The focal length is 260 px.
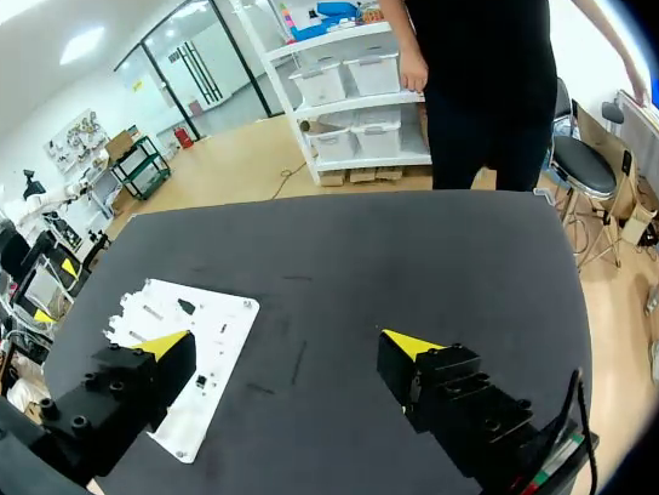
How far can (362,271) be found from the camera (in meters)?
0.34

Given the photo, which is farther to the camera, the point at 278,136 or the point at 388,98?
the point at 278,136

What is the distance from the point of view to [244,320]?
1.076 feet

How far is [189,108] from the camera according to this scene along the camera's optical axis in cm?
296.7

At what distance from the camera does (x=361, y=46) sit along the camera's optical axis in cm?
128.8

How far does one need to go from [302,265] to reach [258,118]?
3.39 meters

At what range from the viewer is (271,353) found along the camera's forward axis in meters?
0.29

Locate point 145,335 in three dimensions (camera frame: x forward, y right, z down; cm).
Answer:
(35.3, -32.2, 16.1)

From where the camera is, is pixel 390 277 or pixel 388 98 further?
pixel 388 98

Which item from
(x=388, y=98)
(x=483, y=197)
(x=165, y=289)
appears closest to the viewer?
(x=483, y=197)

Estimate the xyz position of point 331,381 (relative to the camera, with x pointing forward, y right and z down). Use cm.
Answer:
(25.1, 0.5, 14.5)

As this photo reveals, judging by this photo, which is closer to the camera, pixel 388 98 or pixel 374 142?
pixel 388 98

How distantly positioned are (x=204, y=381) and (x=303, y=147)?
58.59 inches

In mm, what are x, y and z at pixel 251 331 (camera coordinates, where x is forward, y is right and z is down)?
(319, -102, 113)

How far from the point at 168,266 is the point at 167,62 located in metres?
3.76

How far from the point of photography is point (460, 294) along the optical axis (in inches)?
10.81

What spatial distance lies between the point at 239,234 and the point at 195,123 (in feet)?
12.25

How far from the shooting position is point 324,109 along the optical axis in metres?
1.31

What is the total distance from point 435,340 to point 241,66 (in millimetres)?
3523

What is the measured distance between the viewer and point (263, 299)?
0.35 metres

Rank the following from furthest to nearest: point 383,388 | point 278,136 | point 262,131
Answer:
point 262,131 → point 278,136 → point 383,388

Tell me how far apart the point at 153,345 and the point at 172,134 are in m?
4.31

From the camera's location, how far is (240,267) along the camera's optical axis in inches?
15.93
